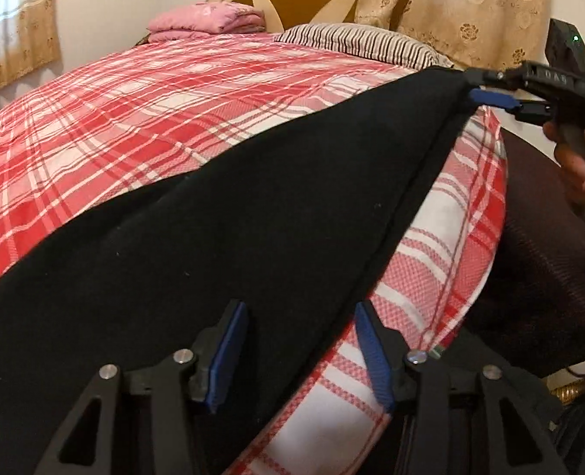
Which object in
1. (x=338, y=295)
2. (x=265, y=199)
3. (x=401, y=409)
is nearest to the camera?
(x=401, y=409)

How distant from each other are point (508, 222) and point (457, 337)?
0.385 ft

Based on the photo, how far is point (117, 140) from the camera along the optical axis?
8.54 inches

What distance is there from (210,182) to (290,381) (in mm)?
112

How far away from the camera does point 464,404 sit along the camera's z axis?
5.9 centimetres

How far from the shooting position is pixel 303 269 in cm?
13.0

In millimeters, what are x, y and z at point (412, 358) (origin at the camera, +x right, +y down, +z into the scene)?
(39, 40, 74)

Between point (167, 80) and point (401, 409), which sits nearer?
point (401, 409)

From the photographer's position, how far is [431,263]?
0.150 m

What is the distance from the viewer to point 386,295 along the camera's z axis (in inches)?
5.33

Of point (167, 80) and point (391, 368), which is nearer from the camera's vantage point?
point (391, 368)

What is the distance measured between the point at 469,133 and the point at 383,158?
147mm

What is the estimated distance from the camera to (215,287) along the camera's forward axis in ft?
0.386

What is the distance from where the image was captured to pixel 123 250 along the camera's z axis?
11.7 centimetres

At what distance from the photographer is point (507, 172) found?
0.741 ft

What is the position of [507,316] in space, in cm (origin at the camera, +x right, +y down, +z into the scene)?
(23.0, 8.6, 20.6)

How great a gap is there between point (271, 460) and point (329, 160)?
0.568ft

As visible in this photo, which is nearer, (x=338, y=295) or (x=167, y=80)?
(x=338, y=295)

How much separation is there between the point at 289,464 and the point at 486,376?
0.285 feet

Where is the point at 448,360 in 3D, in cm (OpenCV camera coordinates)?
(12.1, 9.7, 16.4)

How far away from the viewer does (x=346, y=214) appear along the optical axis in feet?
0.489

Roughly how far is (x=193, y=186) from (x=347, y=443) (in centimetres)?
15.4

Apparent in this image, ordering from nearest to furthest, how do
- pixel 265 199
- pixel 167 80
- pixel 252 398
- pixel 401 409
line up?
pixel 401 409, pixel 252 398, pixel 265 199, pixel 167 80
